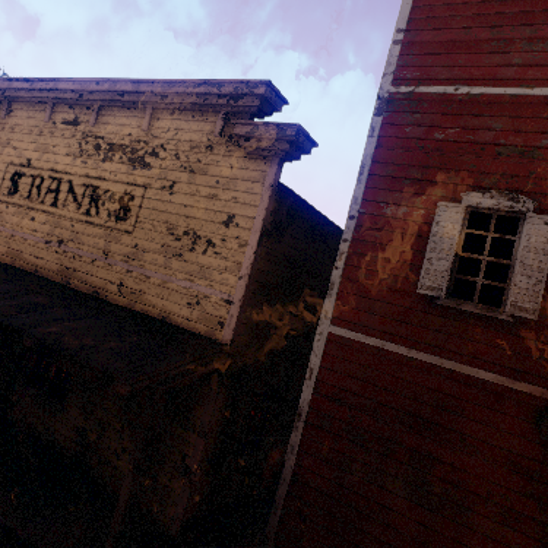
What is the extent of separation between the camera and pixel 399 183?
24.2 ft

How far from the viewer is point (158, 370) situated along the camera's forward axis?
21.3ft

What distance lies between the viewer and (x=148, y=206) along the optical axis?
9.27 meters

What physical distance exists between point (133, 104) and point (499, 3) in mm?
6995

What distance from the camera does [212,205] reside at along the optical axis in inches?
340

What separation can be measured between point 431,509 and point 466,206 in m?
4.11

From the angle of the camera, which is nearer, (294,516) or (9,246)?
(294,516)

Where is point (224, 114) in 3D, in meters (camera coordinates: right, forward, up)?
(-0.98, 8.71, 3.08)

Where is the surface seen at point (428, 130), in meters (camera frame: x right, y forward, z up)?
(2.35, 7.29, 2.23)

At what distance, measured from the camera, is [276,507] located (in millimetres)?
7427

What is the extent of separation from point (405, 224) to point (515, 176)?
1.57 metres

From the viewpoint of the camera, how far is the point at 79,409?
364 inches

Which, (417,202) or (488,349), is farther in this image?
(417,202)

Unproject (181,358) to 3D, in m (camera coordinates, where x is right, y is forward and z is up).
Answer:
(-1.41, 7.06, -1.25)

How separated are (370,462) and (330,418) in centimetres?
78

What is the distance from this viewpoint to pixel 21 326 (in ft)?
23.3

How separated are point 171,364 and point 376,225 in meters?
3.75

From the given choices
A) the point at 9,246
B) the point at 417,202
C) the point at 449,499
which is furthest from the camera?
the point at 9,246

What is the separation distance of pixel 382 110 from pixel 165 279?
4.87 metres

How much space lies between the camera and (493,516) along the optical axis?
20.7ft

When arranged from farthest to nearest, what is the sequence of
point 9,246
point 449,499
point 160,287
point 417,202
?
point 9,246, point 160,287, point 417,202, point 449,499

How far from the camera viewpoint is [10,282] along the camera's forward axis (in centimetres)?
935

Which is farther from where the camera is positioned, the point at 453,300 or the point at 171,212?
the point at 171,212
